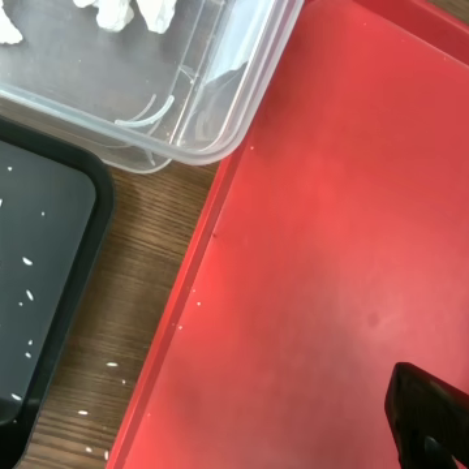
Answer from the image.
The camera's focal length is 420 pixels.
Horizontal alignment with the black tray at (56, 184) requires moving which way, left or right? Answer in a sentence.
Relative to the end effector, the black tray at (56, 184) falls on the left.
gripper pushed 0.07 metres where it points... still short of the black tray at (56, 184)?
Yes.
